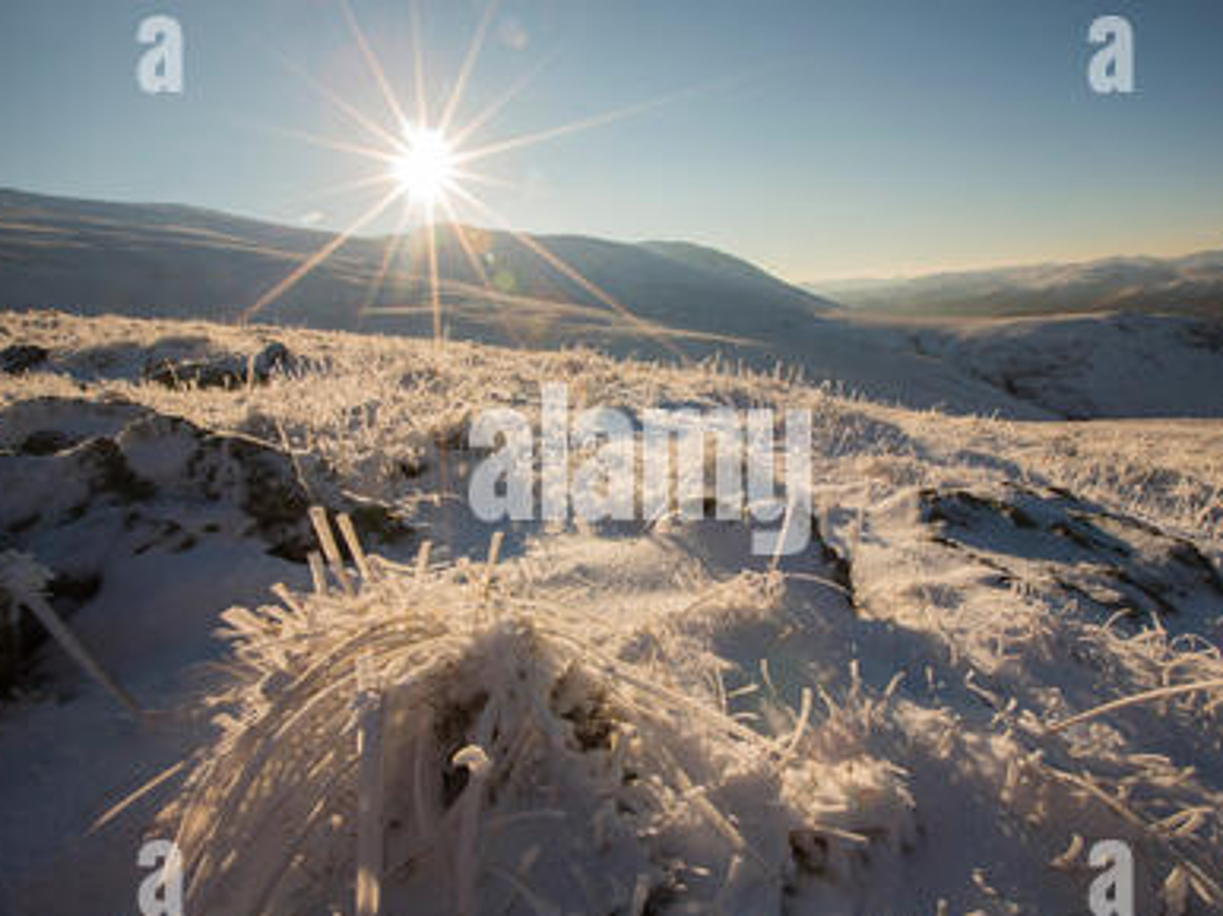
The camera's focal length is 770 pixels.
(1) Tell me how far into the scene the frost covered grass tuft at x=495, y=784 sits, measured from the camera. Report lengths in m.
Solution: 0.636 meters
(2) So how far away from us is the rock at x=1015, y=553 in this picture, in m?
Solution: 1.329 meters
(3) Give me the range from the camera to the surface at x=191, y=597. Report lengths in m.
Solution: 0.975 meters
(4) Find which of the surface at x=102, y=860 and the surface at x=115, y=584 lies farther from the camera.
Solution: the surface at x=115, y=584
